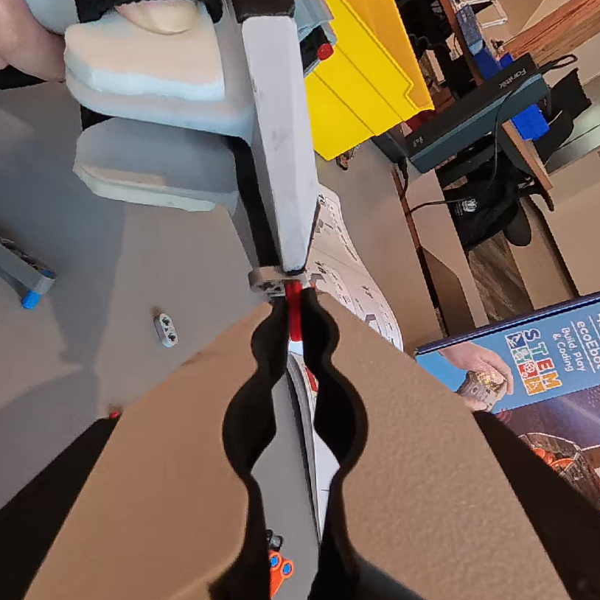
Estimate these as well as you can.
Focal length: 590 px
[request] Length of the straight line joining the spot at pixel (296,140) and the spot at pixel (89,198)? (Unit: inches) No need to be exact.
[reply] ~6 in.
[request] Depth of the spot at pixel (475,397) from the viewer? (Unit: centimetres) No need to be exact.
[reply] ~42 cm.
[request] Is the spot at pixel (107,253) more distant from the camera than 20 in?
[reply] No.
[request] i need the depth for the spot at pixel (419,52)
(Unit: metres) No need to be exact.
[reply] ~3.02 m.
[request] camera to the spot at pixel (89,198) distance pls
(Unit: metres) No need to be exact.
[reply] ~0.28 m.
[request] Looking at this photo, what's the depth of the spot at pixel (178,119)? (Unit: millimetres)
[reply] ~156 mm.
